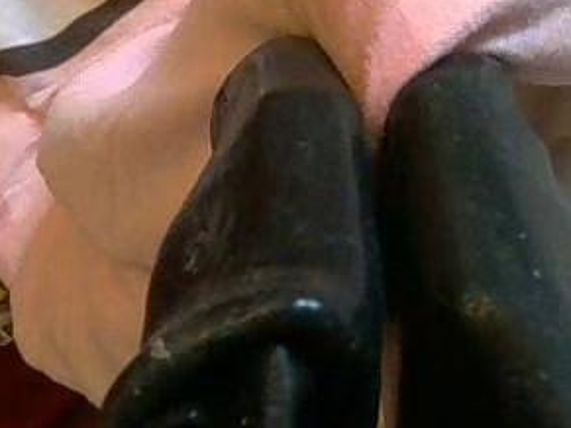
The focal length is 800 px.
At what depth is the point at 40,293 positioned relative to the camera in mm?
271

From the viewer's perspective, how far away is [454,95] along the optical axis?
6.7cm

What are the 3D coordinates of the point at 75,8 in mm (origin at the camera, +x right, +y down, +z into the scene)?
(-72, -70, 267)

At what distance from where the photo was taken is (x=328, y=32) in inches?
3.13

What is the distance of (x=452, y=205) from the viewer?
6.2 cm

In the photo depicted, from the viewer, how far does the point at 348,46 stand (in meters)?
0.076

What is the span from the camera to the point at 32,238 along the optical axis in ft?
0.928

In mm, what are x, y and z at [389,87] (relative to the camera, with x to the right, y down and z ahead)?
(9, -12, 71)

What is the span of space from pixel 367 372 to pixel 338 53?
0.101 feet

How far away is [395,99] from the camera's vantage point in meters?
0.070

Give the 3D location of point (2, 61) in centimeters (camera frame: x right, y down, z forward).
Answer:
(-9.7, -5.2, 27.2)

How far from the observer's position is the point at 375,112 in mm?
71

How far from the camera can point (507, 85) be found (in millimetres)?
71
